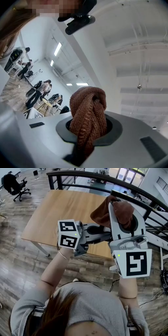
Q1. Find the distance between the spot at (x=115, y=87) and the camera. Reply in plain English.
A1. The z-distance from the camera to the spot at (x=115, y=87) is 2.33 m.

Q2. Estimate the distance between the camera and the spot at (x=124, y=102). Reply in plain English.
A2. The camera sees the spot at (x=124, y=102) at a depth of 3.41 m.

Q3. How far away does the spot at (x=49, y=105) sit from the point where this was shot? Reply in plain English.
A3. The distance from the camera to the spot at (x=49, y=105) is 2.07 m.

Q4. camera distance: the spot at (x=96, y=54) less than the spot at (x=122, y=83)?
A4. Yes.

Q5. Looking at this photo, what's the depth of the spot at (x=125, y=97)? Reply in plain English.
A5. The range from the camera to the spot at (x=125, y=97) is 3.08 m.

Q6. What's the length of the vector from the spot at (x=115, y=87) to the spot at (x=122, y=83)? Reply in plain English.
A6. Measured in 3D, the distance from the spot at (x=115, y=87) to the spot at (x=122, y=83) is 0.74 m.

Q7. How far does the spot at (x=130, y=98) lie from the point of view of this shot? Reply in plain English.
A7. From the lens, the spot at (x=130, y=98) is about 2.78 m away.

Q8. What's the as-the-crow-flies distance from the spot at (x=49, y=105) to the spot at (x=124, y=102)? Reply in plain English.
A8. Measured in 3D, the distance from the spot at (x=49, y=105) to the spot at (x=124, y=102) is 5.47 m.

